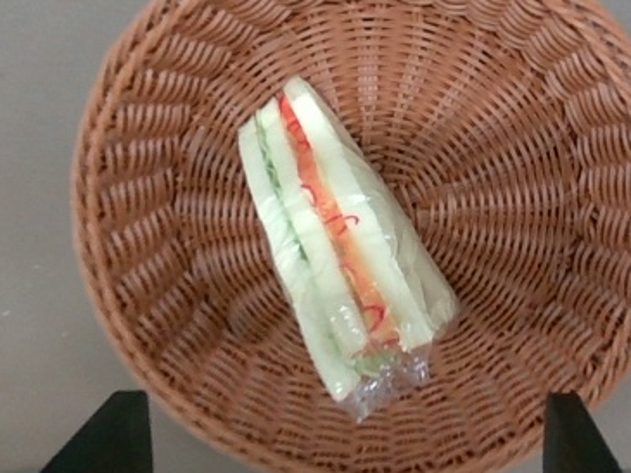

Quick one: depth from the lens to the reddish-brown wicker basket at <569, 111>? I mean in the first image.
Roughly 0.326 metres from the viewpoint.
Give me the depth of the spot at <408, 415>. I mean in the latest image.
About 0.382 metres.
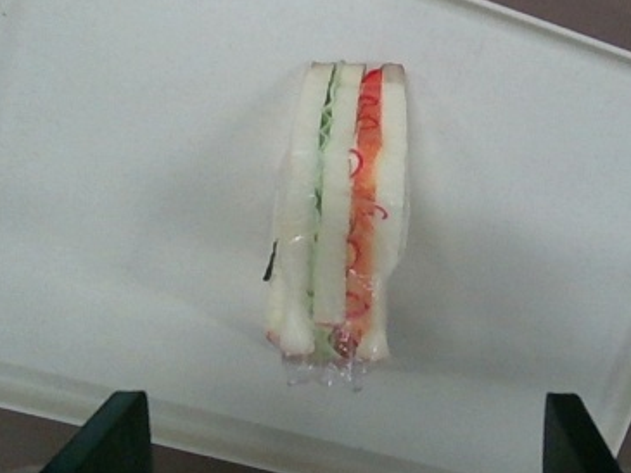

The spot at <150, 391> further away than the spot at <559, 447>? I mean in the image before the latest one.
yes
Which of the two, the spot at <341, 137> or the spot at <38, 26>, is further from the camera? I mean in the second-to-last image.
The spot at <38, 26> is more distant.
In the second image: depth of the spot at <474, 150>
The camera is 0.331 metres from the spot at <474, 150>.
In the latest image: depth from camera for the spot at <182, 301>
Close to 0.357 metres.
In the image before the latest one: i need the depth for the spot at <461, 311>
Its depth is about 0.369 metres.
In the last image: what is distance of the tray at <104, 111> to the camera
The tray at <104, 111> sits about 0.334 metres away.
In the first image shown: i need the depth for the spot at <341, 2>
Roughly 0.329 metres from the viewpoint.
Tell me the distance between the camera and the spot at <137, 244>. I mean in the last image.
Roughly 0.350 metres.
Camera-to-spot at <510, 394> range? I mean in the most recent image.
Roughly 0.364 metres from the viewpoint.
